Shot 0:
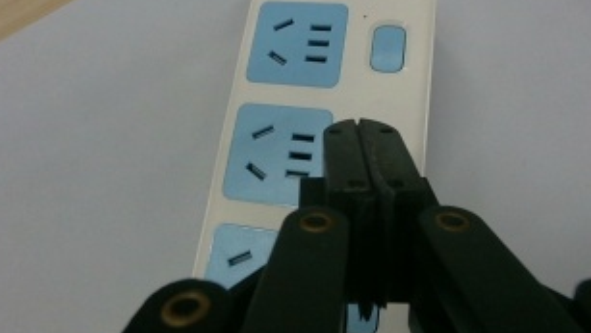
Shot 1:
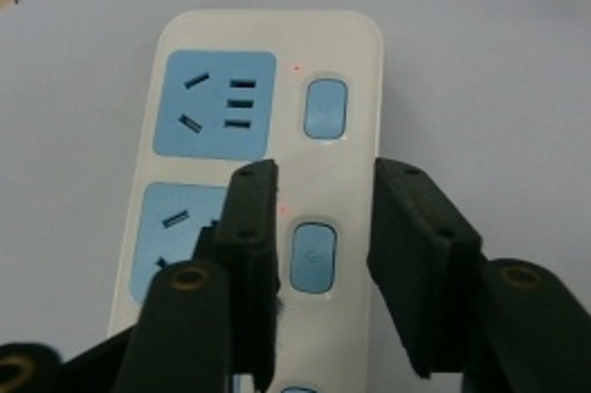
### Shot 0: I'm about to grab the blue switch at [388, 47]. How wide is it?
1.2 centimetres

